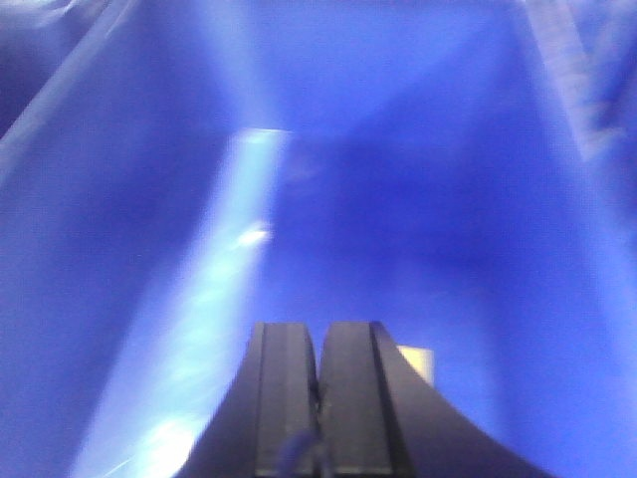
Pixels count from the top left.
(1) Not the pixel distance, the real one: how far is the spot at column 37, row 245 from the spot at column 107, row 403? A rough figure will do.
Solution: 0.13 metres
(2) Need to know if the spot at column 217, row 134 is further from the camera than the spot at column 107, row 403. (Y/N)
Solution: Y
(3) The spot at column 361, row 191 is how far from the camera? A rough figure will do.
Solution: 0.52 metres
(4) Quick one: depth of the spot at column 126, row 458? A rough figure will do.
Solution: 0.34 metres
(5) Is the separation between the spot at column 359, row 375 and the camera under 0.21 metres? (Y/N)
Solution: Y
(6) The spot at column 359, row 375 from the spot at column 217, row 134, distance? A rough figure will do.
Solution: 0.51 metres
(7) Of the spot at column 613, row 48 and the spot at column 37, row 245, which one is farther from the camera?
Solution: The spot at column 613, row 48
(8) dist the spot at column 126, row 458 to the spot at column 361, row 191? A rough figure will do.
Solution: 0.32 metres
